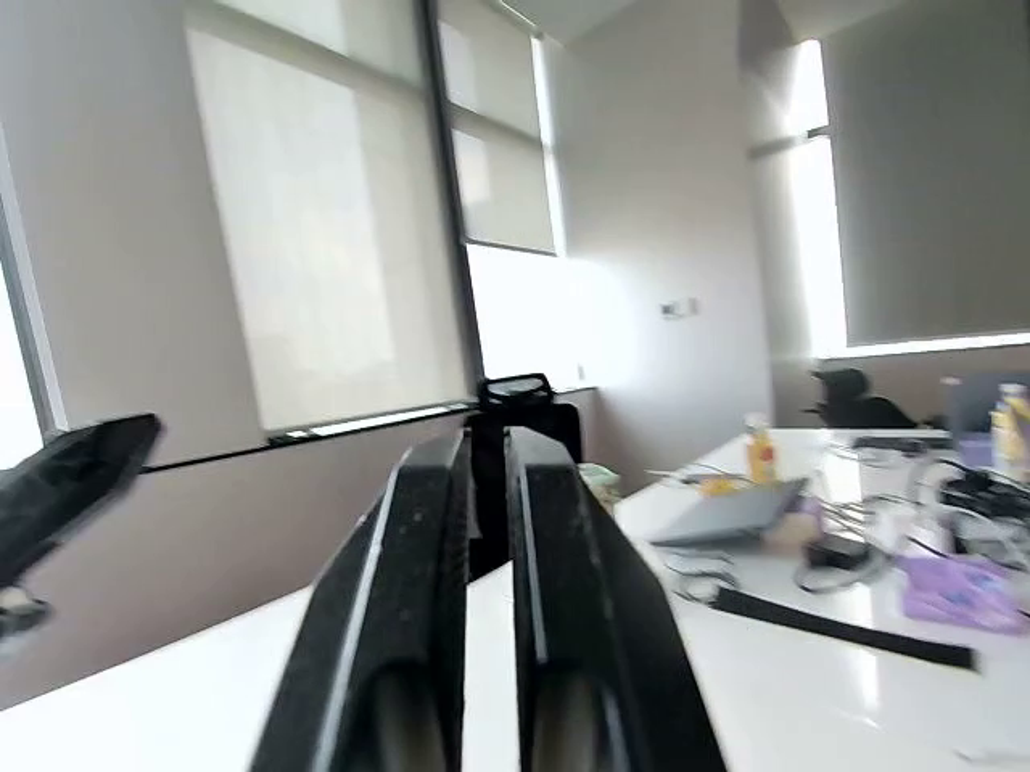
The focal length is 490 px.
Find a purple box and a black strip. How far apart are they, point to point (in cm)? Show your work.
Purple box: at (961, 587), depth ≈ 60.2 cm
Black strip: at (845, 629), depth ≈ 61.7 cm
Difference in the image plane ≈ 14.8 cm
Depth difference = 61.7 - 60.2 = 1.5 cm
Straight-line distance = √(difference in the image plane² + depth difference²) = √(14.8² + 1.5²) = 14.9 cm
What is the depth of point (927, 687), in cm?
50.2
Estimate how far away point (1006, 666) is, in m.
0.515
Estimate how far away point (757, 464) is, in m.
1.147
